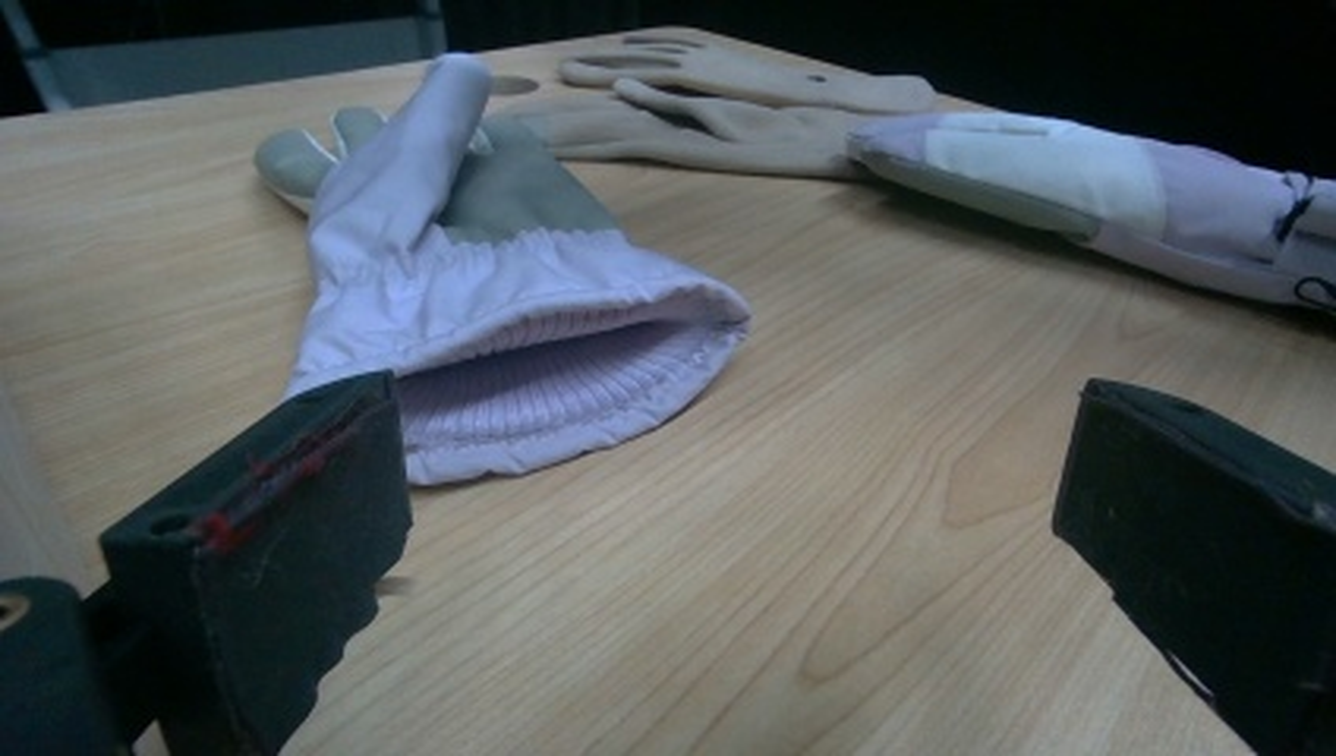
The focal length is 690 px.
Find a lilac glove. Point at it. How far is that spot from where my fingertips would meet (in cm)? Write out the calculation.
Where the fingertips would meet: pixel (726, 423), depth ≈ 11.4 cm
Lilac glove: pixel (1220, 225), depth ≈ 25.4 cm
Ahead = object depth - fingertip depth = 25.4 - 11.4 = 14.0 cm
Right of the fingertips ≈ 19.8 cm
Down from the fingertips ≈ -6.5 cm
Straight-line distance = sqrt(ahead^2 + right^2 + down^2) = sqrt(14.0^2 + 19.8^2 + (-6.5)^2) = 25.1 cm
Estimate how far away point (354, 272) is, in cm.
18.7
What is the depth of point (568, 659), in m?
0.135
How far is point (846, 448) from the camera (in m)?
0.188
